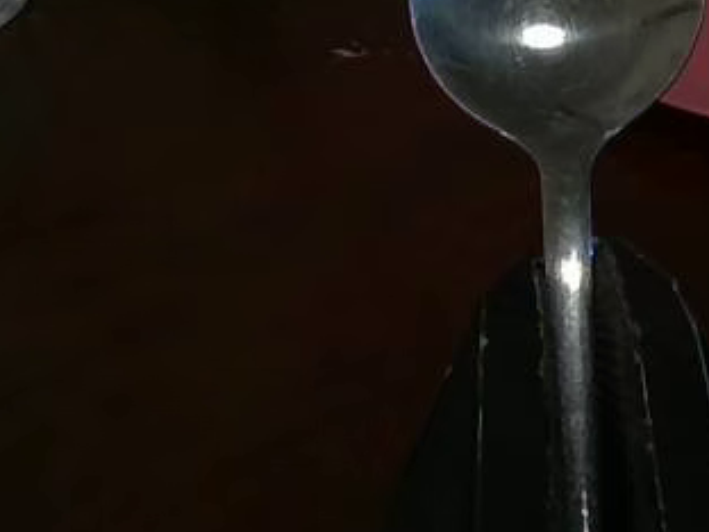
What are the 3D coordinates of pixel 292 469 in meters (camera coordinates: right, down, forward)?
(-0.014, 0.048, 0.236)

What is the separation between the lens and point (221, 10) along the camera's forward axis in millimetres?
412

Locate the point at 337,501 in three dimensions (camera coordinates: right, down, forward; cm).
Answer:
(-0.3, 5.4, 22.8)

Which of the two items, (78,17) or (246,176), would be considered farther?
(78,17)

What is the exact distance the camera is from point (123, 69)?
386mm

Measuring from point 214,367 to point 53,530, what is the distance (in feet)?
0.177

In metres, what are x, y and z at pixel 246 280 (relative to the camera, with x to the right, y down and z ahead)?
(-0.031, 0.004, 0.286)

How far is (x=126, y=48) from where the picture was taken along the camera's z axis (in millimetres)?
398

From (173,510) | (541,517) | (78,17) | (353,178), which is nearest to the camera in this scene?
(541,517)

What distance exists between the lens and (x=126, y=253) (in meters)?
0.303

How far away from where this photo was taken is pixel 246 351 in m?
0.266

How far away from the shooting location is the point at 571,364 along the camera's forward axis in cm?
8.5

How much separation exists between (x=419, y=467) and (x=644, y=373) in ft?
0.068

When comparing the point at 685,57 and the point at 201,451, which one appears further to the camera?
the point at 201,451

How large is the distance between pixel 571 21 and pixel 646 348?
0.053m

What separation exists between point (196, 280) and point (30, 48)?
17.5 cm

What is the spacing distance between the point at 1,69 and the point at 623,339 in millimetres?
363

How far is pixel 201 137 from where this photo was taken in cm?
34.4

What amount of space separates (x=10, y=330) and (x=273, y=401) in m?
0.085

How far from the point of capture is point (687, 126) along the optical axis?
1.007 ft

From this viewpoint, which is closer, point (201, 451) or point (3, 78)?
point (201, 451)

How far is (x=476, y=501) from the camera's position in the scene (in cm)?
7.3

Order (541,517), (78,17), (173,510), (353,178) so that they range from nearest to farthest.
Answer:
(541,517)
(173,510)
(353,178)
(78,17)
